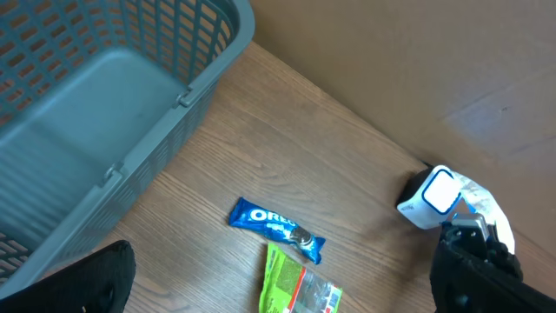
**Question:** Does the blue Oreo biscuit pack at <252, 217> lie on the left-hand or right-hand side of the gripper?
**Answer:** Left

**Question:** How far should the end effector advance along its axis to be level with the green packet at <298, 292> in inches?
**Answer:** About 10.6 inches

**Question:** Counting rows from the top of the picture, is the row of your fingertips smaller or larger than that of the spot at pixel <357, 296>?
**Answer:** Smaller

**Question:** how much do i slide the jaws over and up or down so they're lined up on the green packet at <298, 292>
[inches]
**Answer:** Right: 1.3 inches, down: 14.1 inches

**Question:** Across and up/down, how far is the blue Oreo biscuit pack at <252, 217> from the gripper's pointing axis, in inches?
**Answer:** Left: 2.0 inches, down: 9.9 inches

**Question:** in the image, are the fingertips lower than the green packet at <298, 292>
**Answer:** No

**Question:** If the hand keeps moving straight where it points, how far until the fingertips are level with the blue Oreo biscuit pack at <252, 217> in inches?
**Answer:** About 13.6 inches

